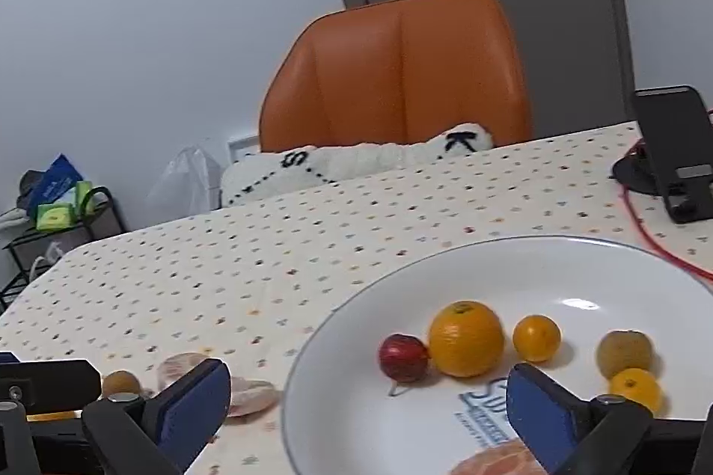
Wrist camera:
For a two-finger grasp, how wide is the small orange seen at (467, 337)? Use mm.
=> 38 mm
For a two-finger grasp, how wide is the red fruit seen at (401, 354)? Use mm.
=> 26 mm
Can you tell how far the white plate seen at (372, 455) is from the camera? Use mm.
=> 243 mm
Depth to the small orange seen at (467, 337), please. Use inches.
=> 10.4 in
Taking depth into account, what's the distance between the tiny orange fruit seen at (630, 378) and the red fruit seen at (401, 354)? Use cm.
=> 11.3 cm
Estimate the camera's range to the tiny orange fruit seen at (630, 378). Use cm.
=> 21.4 cm
